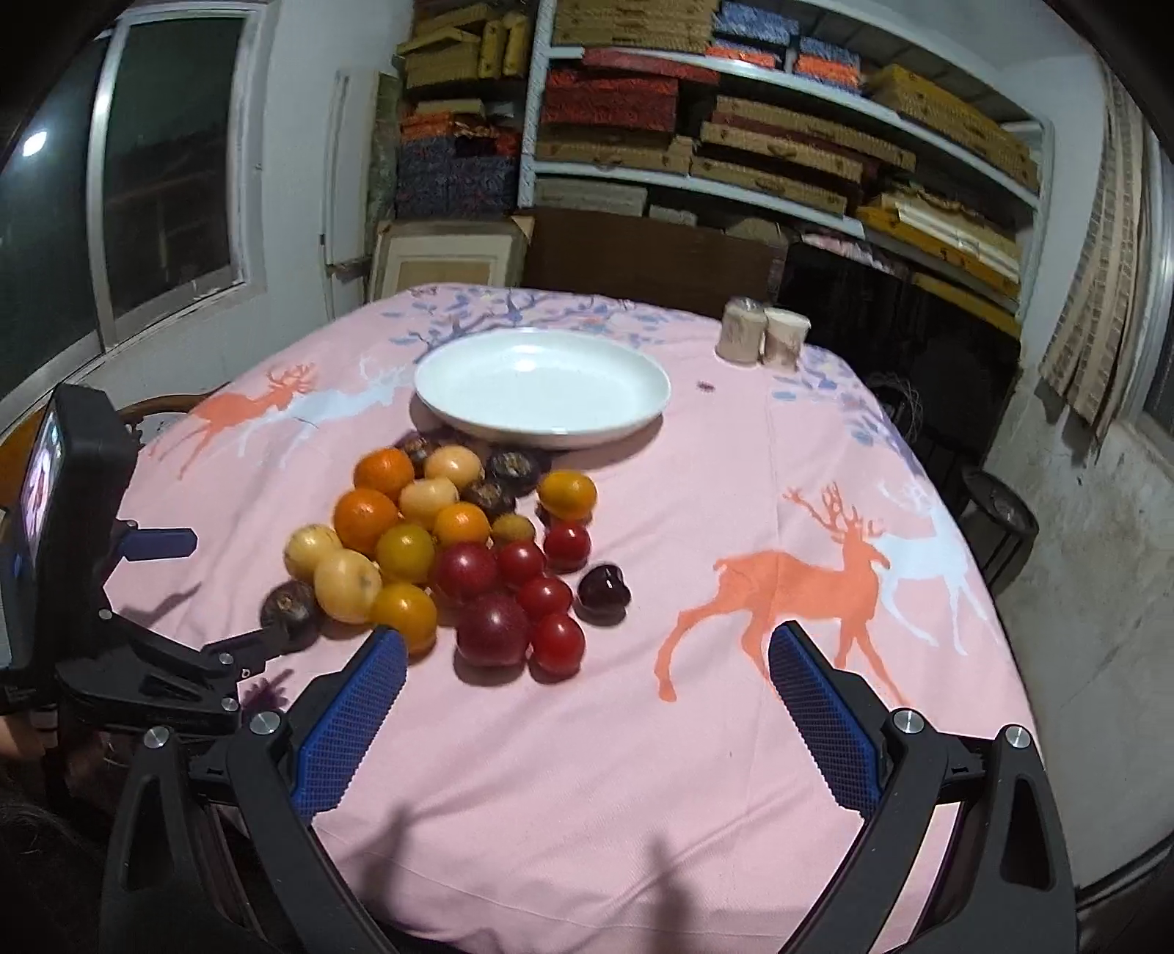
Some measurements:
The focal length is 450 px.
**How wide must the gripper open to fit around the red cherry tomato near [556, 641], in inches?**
Just about 1.0 inches.

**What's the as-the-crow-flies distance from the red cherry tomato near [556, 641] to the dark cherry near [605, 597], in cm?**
Looks like 4.4 centimeters.

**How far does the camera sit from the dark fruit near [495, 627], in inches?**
Somewhere near 8.2 inches.

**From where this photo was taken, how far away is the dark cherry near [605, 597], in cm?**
Close to 24.9 centimeters.

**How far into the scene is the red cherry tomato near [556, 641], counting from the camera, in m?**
Depth: 0.217 meters.

